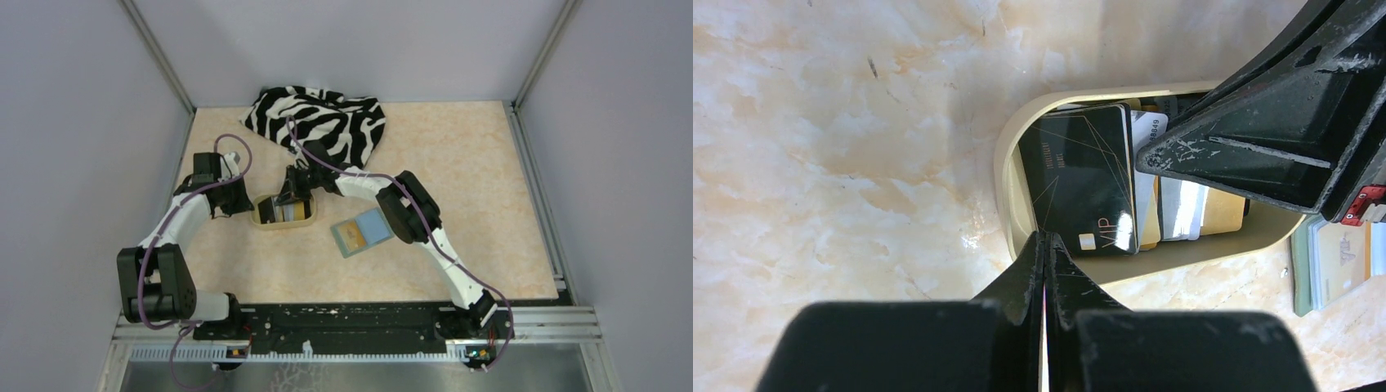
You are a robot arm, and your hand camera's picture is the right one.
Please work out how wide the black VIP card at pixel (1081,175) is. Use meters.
0.055

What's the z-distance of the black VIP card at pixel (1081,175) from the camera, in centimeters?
18.4

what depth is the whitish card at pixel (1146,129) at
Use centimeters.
17.3

